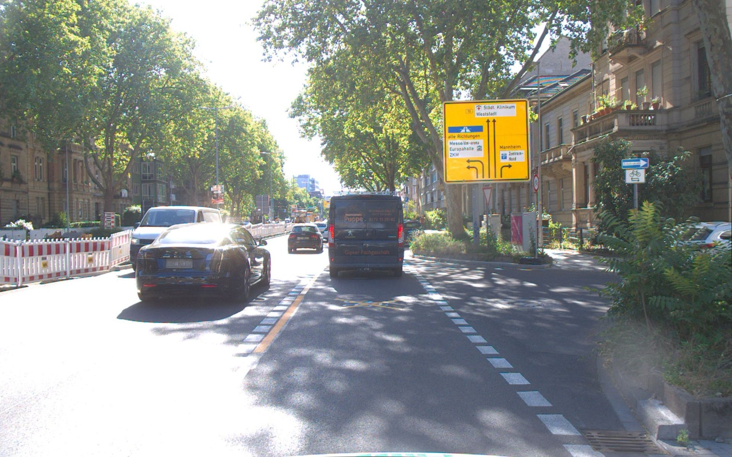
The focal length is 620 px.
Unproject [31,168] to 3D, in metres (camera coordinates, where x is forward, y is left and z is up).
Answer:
(60.02, 33.16, 5.21)

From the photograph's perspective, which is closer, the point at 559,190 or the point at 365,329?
the point at 365,329

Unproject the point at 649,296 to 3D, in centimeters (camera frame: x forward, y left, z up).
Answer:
(603, -272, -67)

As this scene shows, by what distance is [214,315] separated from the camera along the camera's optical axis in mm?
9930

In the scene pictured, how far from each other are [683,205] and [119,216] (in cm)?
6413

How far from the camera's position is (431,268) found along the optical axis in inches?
774

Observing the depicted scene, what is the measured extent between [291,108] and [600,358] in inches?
2192

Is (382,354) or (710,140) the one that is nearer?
(382,354)

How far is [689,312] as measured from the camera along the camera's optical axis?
219 inches

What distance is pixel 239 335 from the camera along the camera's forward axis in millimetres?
8112

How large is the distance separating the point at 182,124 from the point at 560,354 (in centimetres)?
5652

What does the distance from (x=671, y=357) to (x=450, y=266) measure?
15077mm

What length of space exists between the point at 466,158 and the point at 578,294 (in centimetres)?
1196

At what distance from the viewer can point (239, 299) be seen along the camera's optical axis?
11.0 m

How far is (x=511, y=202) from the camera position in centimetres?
5170

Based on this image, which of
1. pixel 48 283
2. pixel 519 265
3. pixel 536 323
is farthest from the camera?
pixel 519 265

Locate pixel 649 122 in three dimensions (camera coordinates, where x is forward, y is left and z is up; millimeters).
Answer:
(25526, -11526, 4072)

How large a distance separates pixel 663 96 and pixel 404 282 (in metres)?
16.7

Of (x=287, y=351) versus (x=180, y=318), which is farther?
(x=180, y=318)

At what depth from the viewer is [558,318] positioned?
32.5ft

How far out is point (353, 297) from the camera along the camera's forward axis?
40.7 ft

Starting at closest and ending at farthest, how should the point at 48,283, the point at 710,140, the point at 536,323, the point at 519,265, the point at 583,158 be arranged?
the point at 536,323 → the point at 48,283 → the point at 519,265 → the point at 710,140 → the point at 583,158

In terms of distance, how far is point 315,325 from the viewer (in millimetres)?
9157
